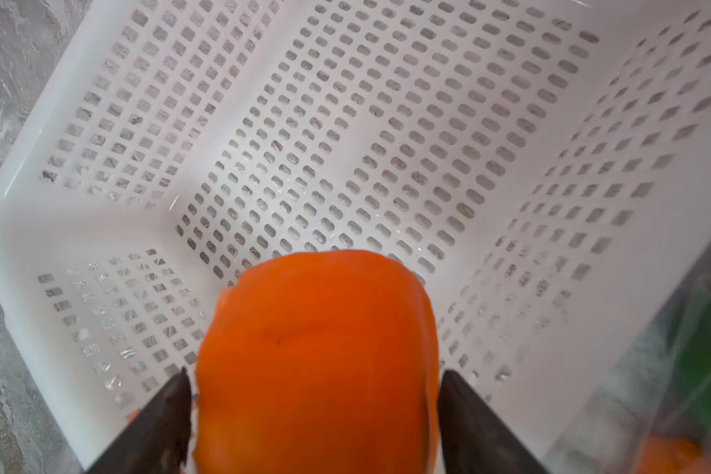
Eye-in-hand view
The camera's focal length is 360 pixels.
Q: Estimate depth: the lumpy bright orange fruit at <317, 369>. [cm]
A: 7.7
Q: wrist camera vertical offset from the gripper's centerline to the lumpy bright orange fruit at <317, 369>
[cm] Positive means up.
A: 2.1
